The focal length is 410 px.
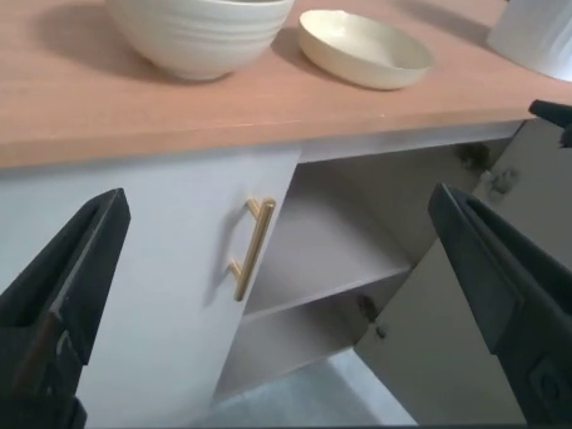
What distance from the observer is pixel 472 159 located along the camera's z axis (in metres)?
0.650

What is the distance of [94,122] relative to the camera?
22.0 centimetres

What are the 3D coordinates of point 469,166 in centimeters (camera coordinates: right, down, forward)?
(27.9, -7.4, 65.1)

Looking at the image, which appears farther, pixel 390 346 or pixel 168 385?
pixel 390 346

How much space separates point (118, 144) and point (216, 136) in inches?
2.42

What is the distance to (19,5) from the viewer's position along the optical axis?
30.7 centimetres

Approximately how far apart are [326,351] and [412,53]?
0.663 m

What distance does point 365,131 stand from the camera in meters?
0.337

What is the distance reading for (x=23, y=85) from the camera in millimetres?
223

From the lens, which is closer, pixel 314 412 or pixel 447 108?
pixel 447 108

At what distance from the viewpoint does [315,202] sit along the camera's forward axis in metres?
0.843

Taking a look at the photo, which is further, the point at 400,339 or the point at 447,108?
the point at 400,339

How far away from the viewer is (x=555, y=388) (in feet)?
0.261

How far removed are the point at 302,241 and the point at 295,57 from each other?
41.5 cm

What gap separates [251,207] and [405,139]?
0.181m

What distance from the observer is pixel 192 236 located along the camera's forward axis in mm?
344

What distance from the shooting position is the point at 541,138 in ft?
1.864

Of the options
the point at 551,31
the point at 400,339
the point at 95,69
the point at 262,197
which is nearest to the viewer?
the point at 95,69

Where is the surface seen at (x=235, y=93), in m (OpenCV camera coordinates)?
(-0.037, -0.086, 0.290)

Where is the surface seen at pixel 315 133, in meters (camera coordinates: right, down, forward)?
(0.021, -0.060, 0.308)

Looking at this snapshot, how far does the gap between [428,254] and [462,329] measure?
5.45 inches

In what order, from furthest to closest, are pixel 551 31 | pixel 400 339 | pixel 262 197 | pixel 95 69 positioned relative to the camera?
pixel 400 339 > pixel 551 31 > pixel 262 197 > pixel 95 69

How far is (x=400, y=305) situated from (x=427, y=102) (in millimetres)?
513
